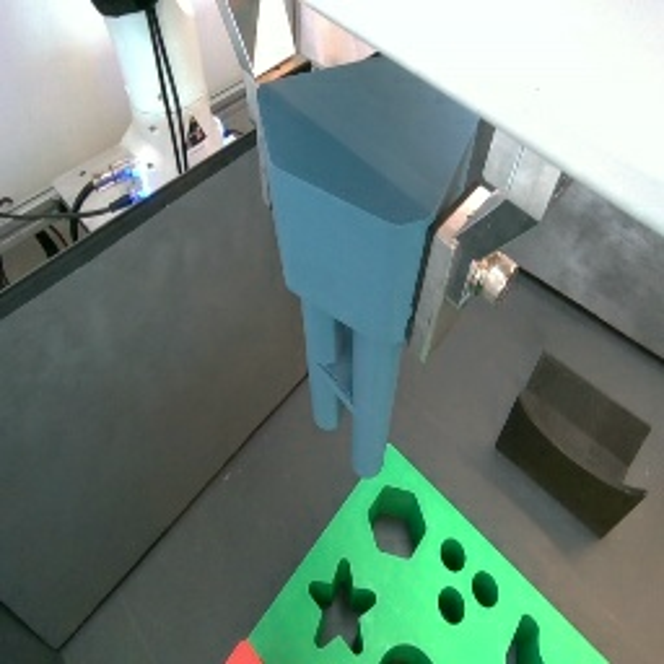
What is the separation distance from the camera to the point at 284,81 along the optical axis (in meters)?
0.142

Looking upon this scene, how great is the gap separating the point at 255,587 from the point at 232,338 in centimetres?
19.4

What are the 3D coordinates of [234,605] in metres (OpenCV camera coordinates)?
(-0.084, 0.191, 0.380)

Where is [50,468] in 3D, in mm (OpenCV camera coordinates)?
(-243, 89, 357)

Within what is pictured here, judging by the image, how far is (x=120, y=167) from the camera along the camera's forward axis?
616 millimetres

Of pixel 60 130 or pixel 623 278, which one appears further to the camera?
pixel 60 130

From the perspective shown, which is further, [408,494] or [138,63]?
[138,63]

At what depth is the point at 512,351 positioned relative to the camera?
52.9 cm

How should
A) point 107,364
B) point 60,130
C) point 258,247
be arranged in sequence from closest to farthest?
point 107,364 → point 258,247 → point 60,130

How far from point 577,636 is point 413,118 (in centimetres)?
34.4

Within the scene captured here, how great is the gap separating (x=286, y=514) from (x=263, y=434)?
0.079m

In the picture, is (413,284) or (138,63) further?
(138,63)

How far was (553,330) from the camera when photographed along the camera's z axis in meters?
0.547

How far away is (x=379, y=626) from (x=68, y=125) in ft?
2.797

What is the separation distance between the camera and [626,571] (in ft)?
1.285

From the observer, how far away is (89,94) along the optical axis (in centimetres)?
78.6

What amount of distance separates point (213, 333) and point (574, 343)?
463 millimetres

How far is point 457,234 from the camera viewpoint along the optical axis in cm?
11.3

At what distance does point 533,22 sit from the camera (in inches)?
2.60

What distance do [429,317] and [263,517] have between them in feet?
1.115

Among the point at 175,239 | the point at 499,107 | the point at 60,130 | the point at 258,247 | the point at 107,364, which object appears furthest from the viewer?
the point at 60,130

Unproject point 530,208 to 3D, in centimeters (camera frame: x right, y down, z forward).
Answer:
(4.8, -2.2, 9.4)

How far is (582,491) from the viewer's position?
0.399m
